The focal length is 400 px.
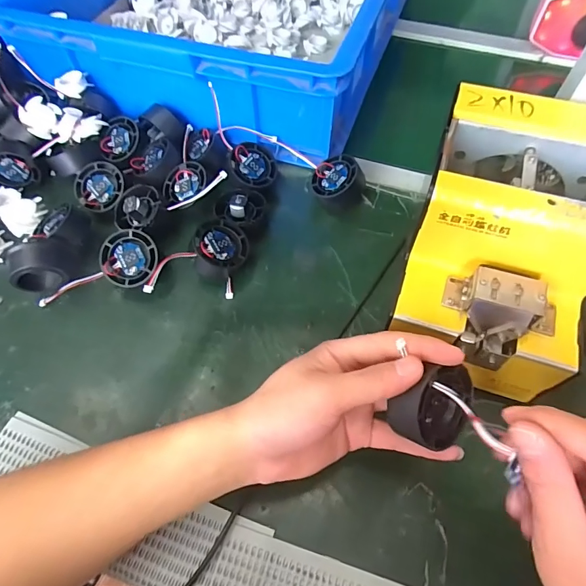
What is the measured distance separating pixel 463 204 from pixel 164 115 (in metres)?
0.35

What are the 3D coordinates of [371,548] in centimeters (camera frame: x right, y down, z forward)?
(5.4, 17.5, 27.7)

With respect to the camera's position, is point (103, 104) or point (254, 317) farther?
point (103, 104)

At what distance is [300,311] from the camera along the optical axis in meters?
0.37

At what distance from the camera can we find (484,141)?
30.1 cm

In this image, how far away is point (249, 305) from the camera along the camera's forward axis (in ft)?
1.24

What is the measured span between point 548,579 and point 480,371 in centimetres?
13.4

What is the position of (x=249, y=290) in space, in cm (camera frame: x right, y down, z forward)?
(-4.2, -0.3, 38.9)

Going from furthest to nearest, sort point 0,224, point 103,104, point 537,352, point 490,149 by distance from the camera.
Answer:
point 103,104, point 0,224, point 490,149, point 537,352

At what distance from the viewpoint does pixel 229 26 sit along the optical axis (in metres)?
0.60

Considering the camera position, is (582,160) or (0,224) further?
(0,224)

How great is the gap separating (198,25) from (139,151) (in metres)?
0.27

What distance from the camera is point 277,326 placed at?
14.37 inches

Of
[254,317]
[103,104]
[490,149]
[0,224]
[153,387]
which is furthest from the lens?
[103,104]

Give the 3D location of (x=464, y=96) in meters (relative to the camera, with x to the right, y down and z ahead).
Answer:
(0.126, -0.145, 0.298)

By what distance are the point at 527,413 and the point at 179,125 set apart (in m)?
0.43

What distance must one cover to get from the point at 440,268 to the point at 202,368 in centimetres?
20.8

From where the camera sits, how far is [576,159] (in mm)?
291

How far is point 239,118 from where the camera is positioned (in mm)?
446

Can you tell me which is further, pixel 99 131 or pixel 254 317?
pixel 99 131

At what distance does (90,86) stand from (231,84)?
0.18 meters

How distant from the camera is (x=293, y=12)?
625mm

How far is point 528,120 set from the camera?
0.941 ft
